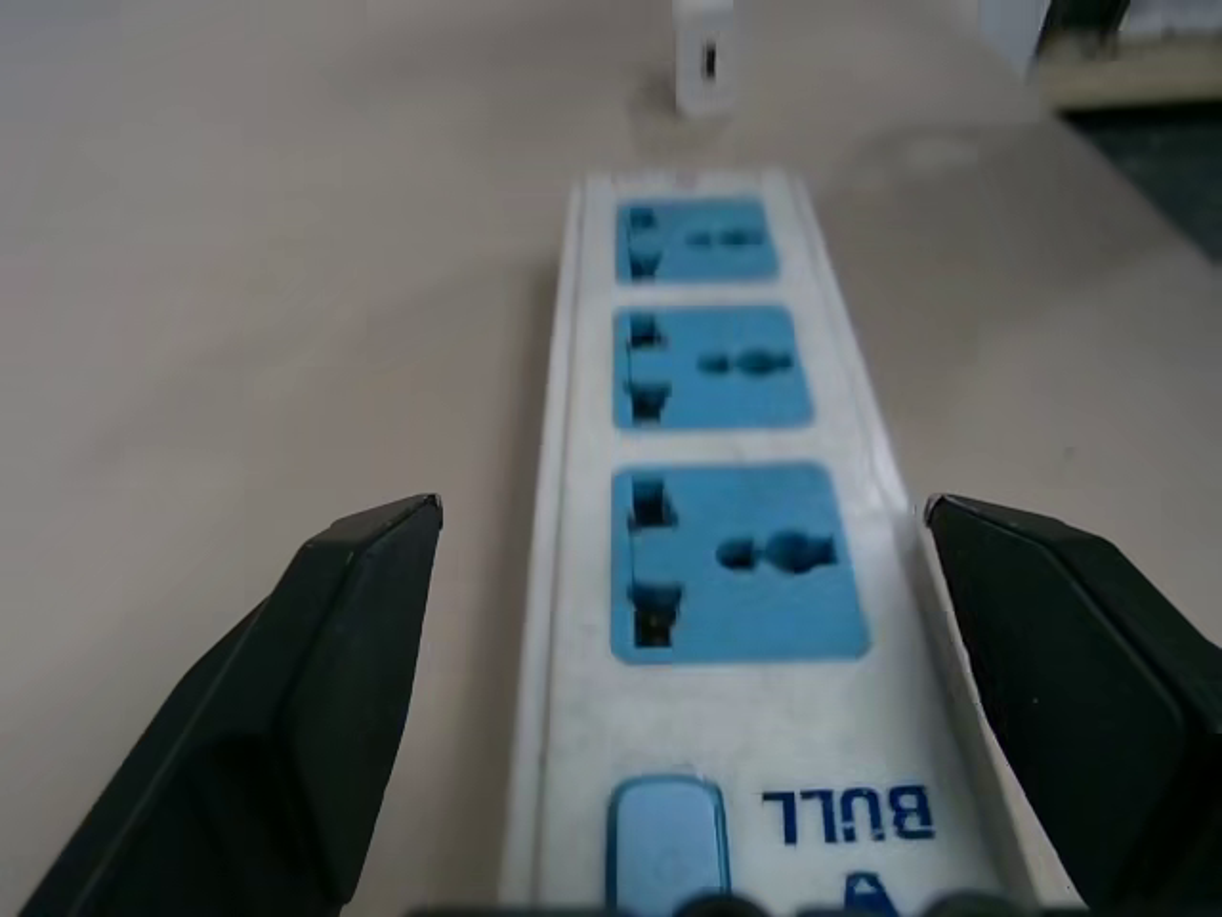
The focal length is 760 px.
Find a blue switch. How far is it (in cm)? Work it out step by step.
Position in the image: (669, 858)
Edge pixels: (608, 846), (726, 846)
Size in the image = 726 - 608 = 118 px
True size ≈ 1.2 cm
Distance = focal length × true size / size in the image = 760 × 1.2 / 118 = 7.7 cm
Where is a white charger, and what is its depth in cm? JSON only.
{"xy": [707, 42], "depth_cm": 24.6}
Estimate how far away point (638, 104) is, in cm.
25.5
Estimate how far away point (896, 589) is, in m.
0.095
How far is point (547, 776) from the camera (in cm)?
8.2
